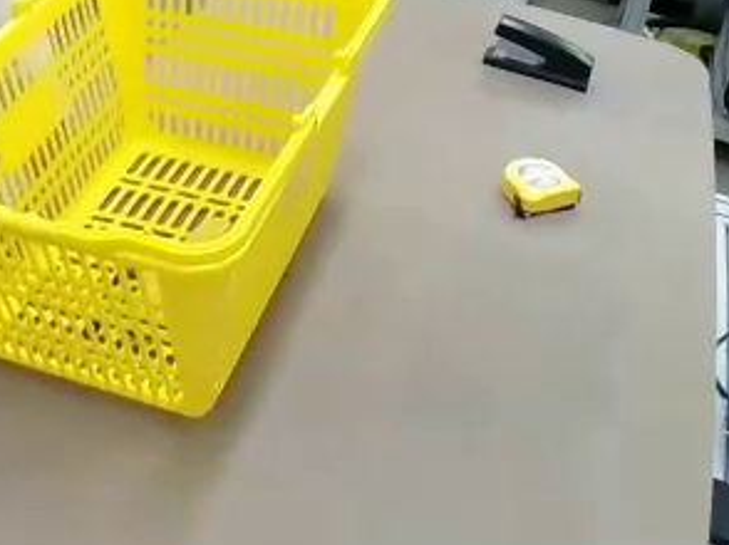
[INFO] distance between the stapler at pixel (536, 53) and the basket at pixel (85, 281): 0.628 m
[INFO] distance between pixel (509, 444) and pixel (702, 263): 0.295 m
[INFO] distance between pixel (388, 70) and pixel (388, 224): 0.256 m
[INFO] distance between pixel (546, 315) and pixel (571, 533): 0.197 m
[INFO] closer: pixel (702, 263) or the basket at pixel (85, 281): the basket at pixel (85, 281)
